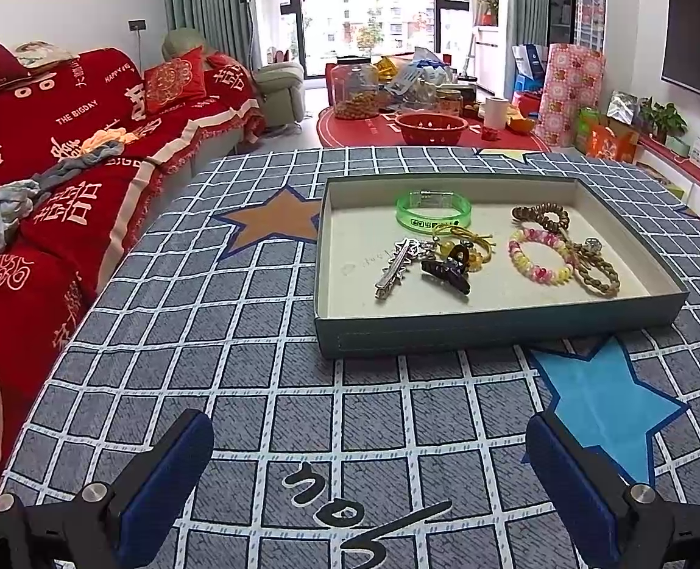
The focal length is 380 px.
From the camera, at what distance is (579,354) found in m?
0.218

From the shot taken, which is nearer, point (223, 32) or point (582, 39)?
point (582, 39)

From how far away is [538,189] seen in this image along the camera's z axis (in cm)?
37.7

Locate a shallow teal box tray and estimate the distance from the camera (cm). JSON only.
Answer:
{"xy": [498, 326], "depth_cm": 21.8}

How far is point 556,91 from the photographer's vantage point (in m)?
2.066

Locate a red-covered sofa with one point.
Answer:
(29, 116)

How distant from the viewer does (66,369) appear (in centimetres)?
23.5

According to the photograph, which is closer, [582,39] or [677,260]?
[677,260]

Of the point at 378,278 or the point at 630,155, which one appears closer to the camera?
the point at 378,278

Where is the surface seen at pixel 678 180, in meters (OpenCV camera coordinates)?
(1.753, -0.595, 1.390)

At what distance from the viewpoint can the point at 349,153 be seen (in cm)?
54.1

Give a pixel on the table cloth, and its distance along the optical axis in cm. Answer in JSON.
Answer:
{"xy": [365, 423], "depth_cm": 19.7}

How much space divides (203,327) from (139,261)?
14.8 centimetres

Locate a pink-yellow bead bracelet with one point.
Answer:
(541, 255)

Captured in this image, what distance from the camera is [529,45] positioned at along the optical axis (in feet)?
7.952

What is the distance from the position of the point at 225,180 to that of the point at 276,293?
0.948 feet

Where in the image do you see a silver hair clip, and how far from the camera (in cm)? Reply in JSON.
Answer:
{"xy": [398, 268], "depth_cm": 28.9}

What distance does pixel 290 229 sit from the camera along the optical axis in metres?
0.370

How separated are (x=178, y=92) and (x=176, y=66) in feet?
0.613

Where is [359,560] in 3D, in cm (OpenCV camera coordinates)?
(0.3, 12.4, 13.7)

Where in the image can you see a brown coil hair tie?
(541, 217)

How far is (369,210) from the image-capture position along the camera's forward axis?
38.2 centimetres

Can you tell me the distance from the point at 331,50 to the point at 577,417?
16.089 feet
